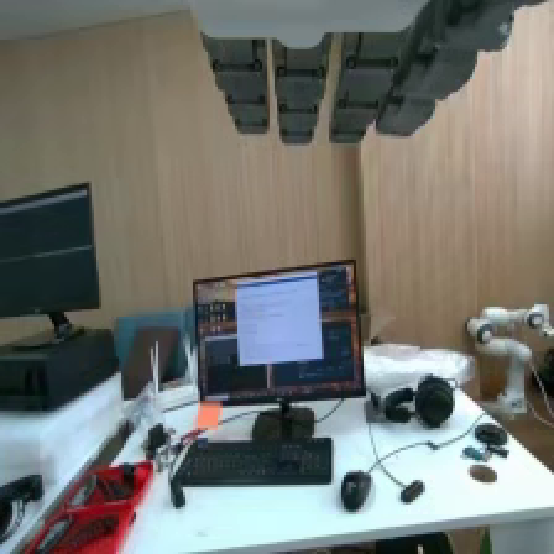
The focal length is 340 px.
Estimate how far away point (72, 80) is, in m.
2.723
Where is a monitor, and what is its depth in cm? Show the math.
Position in the image: (280, 335)
Edges: (198, 347), (360, 334)
Span in the image = √((360 − 198)² + (347 − 334)²) = 163 px
Actual span ≈ 53.0 cm
Depth = focal length × actual span / span in the image = 340 × 53.0 / 163 = 110.6 cm
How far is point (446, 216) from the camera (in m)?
2.551
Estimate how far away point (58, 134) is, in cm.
274.5
